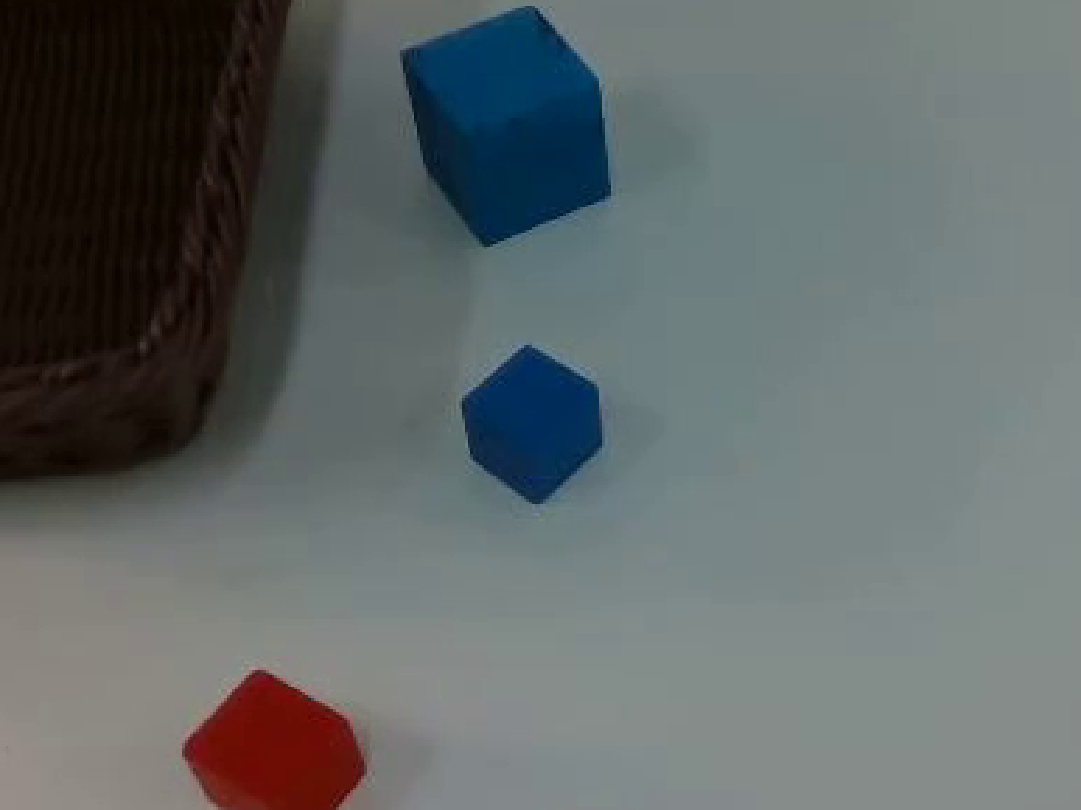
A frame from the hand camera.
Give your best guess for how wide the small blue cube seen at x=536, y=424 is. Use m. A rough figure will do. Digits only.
0.04

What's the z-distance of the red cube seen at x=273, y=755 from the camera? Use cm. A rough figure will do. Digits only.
41

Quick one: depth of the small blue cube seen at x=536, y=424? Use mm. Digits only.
482

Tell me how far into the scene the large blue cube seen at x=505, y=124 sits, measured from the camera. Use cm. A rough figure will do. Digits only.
54

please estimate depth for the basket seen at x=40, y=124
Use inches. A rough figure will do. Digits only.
24

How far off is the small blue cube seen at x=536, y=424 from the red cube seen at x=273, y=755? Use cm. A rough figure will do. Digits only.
12

